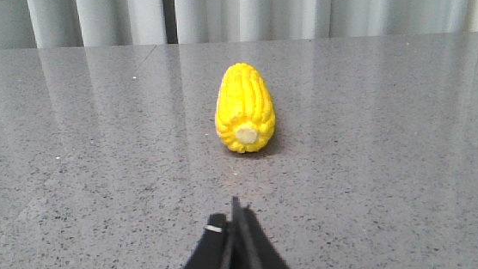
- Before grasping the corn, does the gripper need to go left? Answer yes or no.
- No
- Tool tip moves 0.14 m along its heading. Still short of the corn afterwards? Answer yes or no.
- Yes
